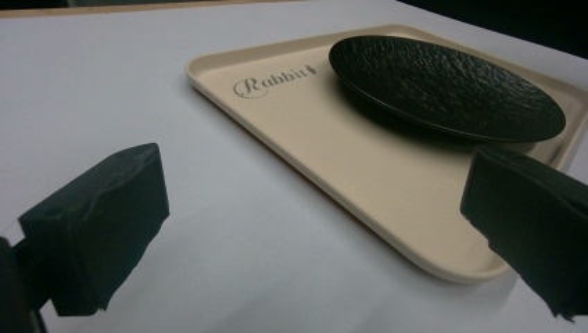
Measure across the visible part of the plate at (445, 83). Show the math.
Physical span ≈ 20.2 cm
Edges: (328, 54), (565, 125)
Span in pixels = √((565 − 328)² + (125 − 54)²) = 247 px
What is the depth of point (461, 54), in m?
0.333
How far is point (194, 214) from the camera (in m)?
0.151
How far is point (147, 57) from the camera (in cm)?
28.5
